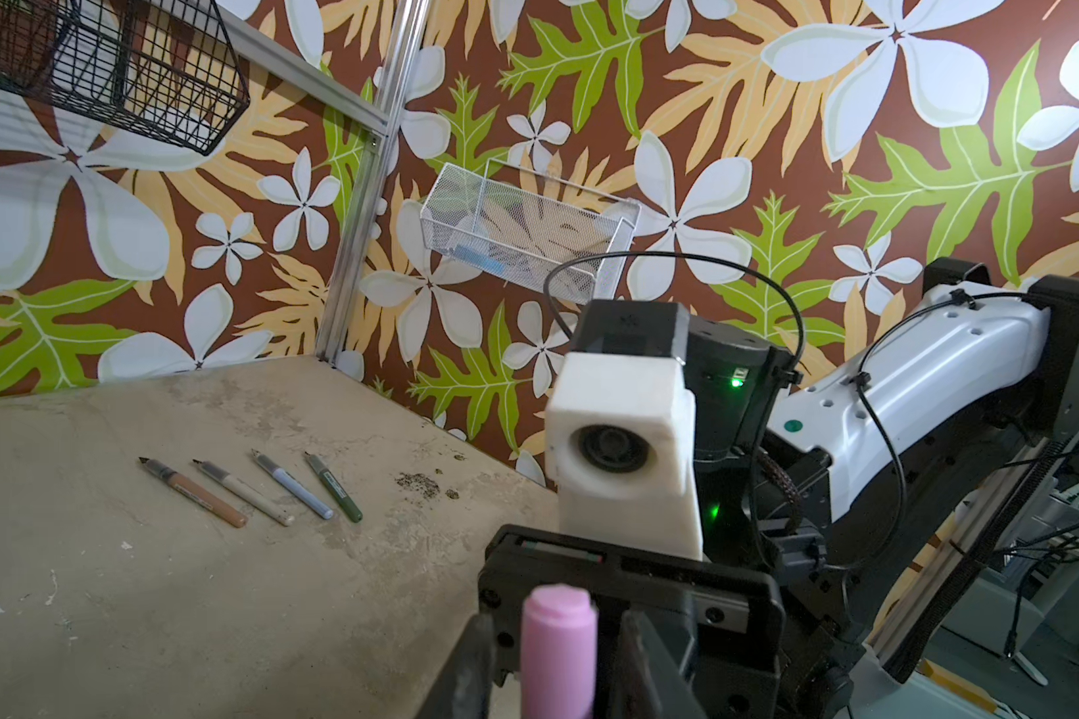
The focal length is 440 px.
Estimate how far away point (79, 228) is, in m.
0.448
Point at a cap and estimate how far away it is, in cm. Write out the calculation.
Pixel: (555, 614)
Edges: (521, 685), (594, 687)
Apparent span = √((594 - 521)² + (687 - 685)²) = 73 px
Real span ≈ 1.2 cm
Distance from the camera = focal length · real span / apparent span = 440 · 1.2 / 73 = 7.2 cm
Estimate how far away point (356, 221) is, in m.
0.767
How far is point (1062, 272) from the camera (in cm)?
52.6
